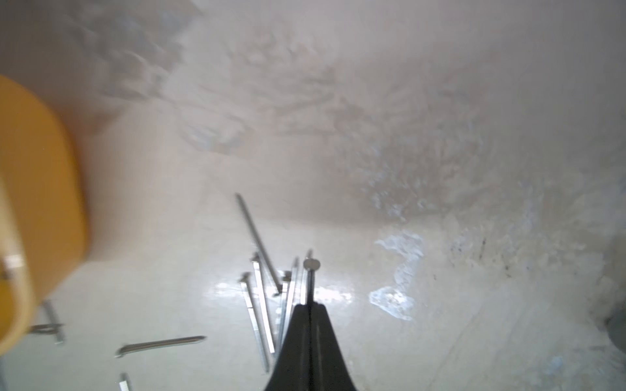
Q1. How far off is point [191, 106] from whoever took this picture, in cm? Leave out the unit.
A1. 15.8

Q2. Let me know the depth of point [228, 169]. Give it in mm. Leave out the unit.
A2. 160

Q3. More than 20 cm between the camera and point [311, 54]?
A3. No.

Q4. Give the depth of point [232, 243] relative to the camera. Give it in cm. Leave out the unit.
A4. 16.6

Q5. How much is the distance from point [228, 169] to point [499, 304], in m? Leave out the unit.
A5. 0.209

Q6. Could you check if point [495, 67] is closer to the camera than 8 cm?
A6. No.

